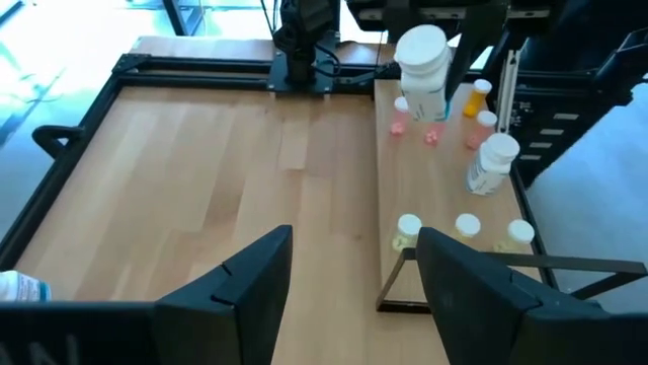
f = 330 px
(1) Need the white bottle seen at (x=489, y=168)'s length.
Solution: 9.1 centimeters, roughly.
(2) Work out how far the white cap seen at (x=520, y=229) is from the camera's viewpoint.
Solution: Approximately 37.3 centimeters.
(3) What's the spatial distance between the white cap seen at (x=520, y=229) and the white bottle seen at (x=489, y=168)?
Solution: 8.7 centimeters
